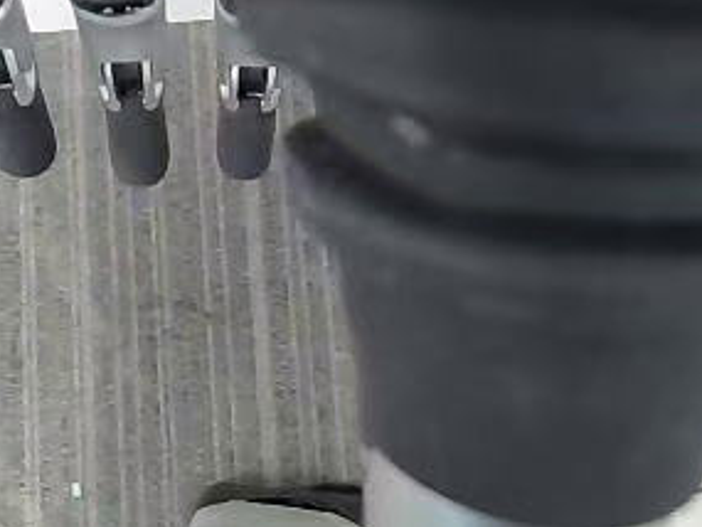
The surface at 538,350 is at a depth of 2.9 inches.
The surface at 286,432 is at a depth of 22.7 inches.
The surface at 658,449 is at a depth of 3.2 inches.
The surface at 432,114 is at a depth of 2.7 inches.
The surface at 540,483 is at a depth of 3.1 inches.
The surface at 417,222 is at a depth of 2.8 inches.
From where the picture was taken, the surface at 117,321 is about 22.6 inches away.
